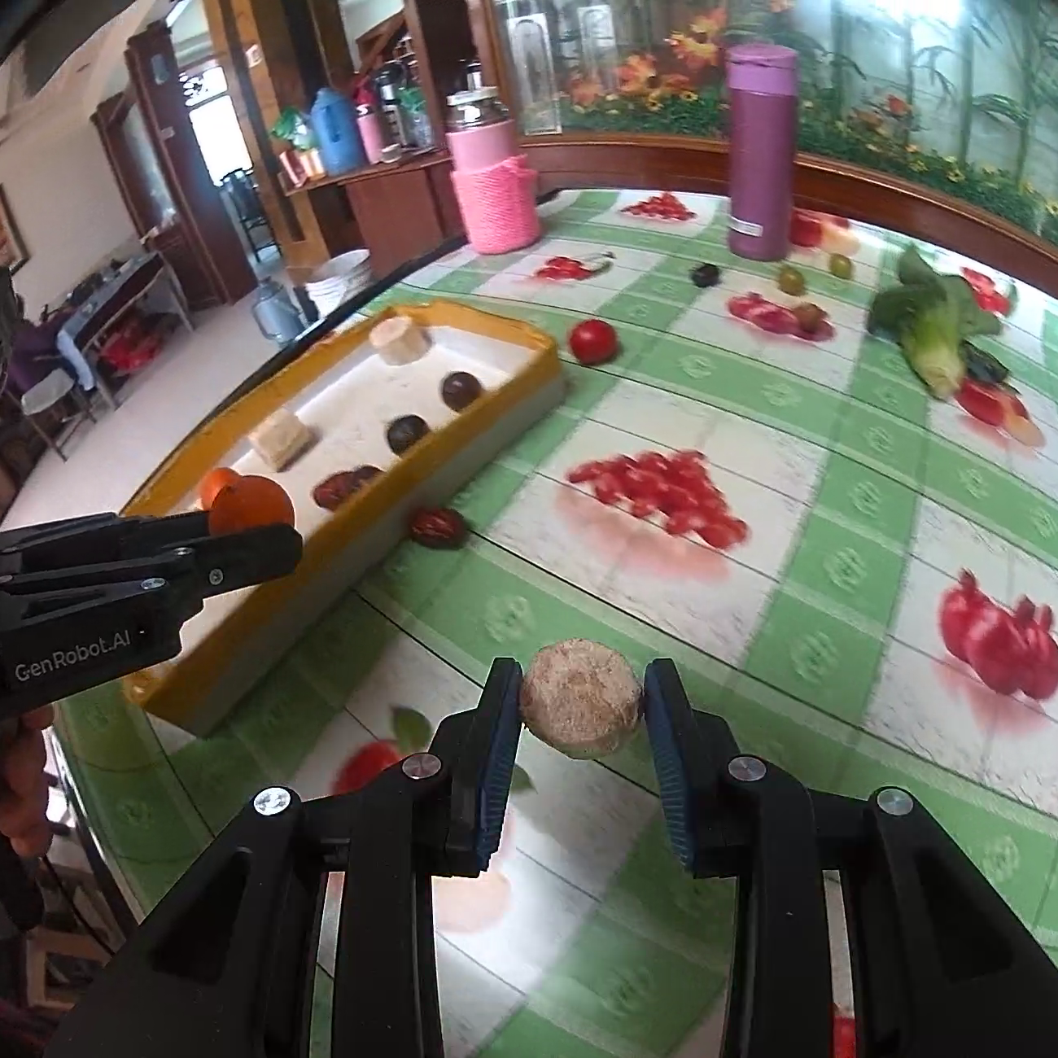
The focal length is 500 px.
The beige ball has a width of 2.9 centimeters.
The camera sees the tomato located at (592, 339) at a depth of 29.9 centimeters.
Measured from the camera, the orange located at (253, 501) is 15.0 centimeters away.
